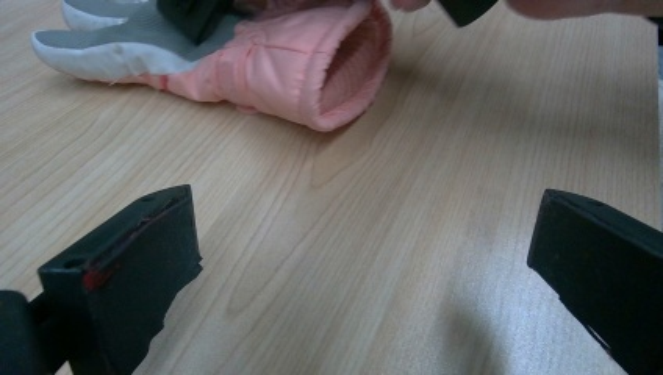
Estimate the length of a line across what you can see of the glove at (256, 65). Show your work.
Actual span ≈ 18.7 cm
Opposite edges: (50, 65), (387, 65)
Span in pixels = 387 - 50 = 337 px
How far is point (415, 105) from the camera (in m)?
0.17
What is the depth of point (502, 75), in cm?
18.4
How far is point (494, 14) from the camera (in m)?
0.22
